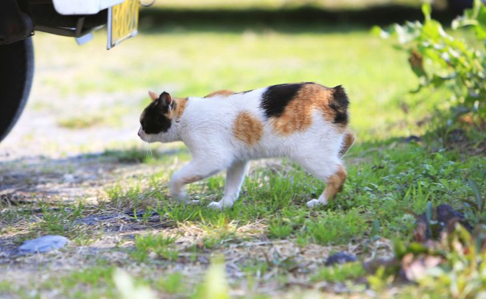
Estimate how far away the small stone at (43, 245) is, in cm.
567.6
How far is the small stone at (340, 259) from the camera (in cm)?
516.8
